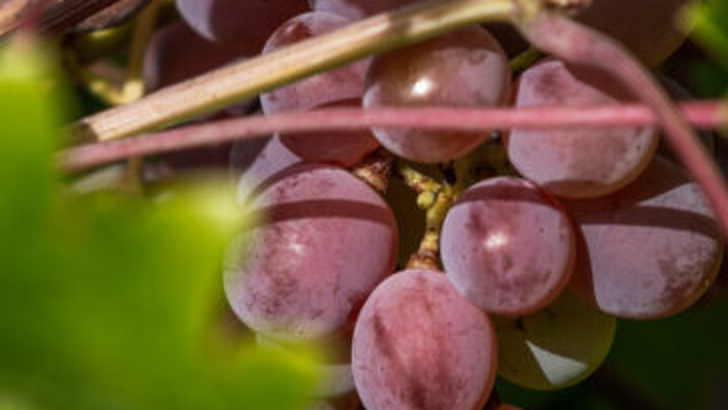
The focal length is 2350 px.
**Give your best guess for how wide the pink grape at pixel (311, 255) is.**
0.016 meters

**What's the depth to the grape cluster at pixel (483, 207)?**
0.263 meters

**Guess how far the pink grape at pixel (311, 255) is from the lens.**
0.262 meters

